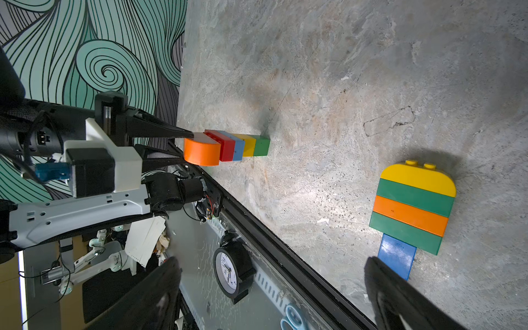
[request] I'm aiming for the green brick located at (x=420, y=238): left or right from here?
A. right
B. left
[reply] A. right
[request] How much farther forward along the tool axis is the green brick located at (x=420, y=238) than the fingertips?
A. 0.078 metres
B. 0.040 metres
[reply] A. 0.078 metres
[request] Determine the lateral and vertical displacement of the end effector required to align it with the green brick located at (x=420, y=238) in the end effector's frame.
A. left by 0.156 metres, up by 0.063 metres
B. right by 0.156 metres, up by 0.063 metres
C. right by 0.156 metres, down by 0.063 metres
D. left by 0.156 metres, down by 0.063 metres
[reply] C. right by 0.156 metres, down by 0.063 metres
